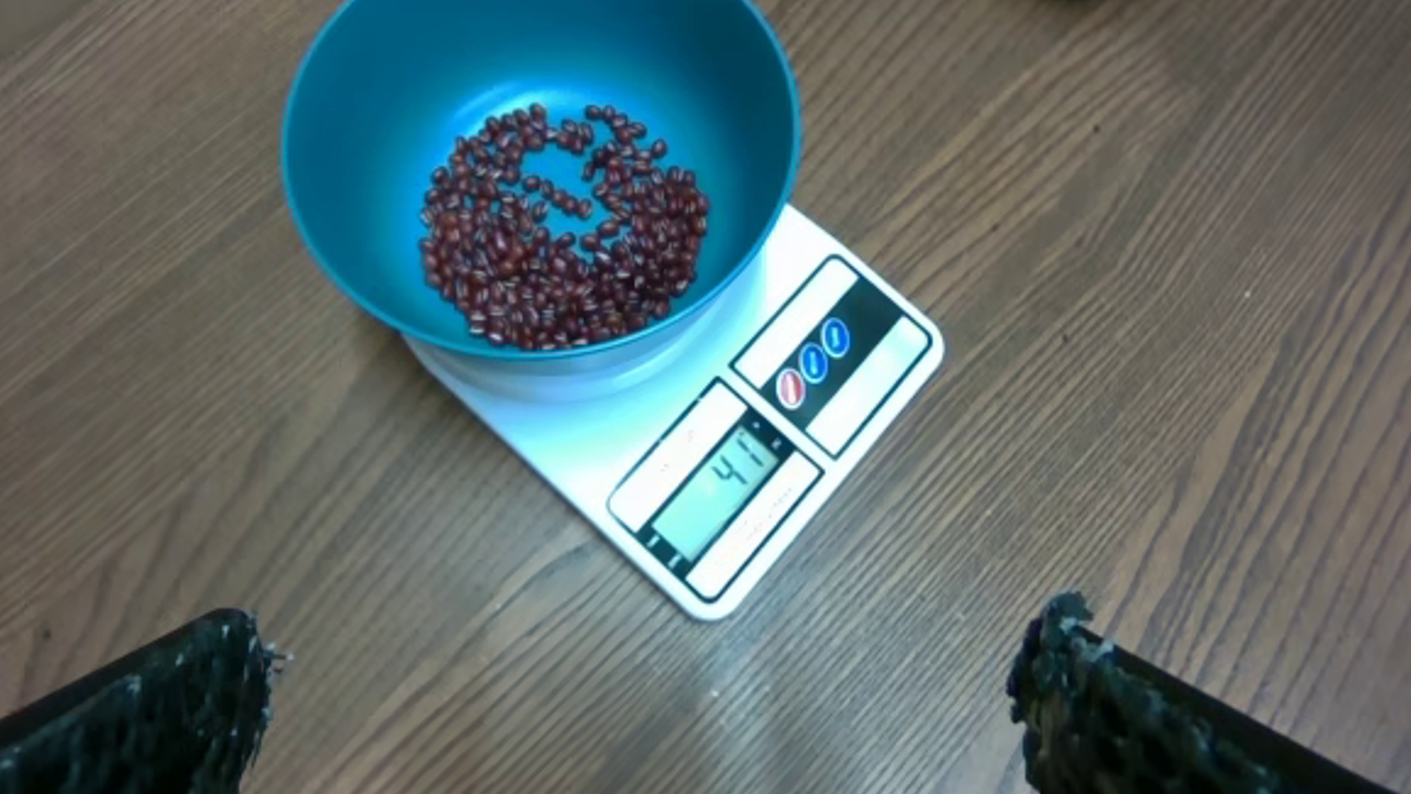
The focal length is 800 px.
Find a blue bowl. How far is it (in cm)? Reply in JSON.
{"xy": [560, 20], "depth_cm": 31.3}
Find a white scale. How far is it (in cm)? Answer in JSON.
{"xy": [694, 433], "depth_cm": 30.3}
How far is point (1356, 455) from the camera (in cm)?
32.1
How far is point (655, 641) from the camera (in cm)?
29.9
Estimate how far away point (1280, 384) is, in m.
0.331
